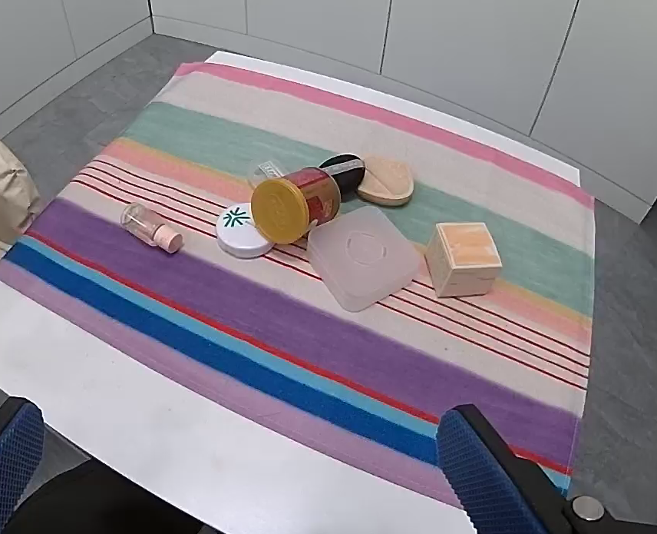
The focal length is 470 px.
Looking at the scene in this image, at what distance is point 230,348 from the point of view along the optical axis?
36.8 centimetres

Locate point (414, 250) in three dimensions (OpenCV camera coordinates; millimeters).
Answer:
(76, -15, 412)

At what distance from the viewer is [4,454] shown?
0.07 m

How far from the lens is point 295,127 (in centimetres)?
54.0

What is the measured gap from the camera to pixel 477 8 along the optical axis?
103.8cm

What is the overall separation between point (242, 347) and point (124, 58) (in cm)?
146.9

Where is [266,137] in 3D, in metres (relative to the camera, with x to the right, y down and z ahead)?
(-0.068, -0.147, 0.523)

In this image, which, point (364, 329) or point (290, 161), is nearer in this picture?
point (364, 329)

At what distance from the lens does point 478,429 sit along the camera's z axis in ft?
0.33

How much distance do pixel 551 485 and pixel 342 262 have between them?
331mm

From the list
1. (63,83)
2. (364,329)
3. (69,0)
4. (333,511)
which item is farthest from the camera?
(63,83)

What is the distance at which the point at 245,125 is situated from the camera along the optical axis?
0.54 meters

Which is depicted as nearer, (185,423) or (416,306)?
(185,423)

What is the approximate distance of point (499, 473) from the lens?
8.5 cm

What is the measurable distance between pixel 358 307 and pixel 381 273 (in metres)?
0.03

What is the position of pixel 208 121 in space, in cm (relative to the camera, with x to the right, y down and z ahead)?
(-13.9, -17.4, 53.3)

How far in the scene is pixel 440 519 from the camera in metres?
0.30

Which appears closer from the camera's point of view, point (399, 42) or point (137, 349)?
point (137, 349)

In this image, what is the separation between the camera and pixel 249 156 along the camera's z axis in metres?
0.50

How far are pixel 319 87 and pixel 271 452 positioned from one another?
18.15 inches

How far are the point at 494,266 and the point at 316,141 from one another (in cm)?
24.9

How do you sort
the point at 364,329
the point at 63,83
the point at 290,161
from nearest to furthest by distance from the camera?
the point at 364,329
the point at 290,161
the point at 63,83

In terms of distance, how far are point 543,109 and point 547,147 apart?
11.8cm
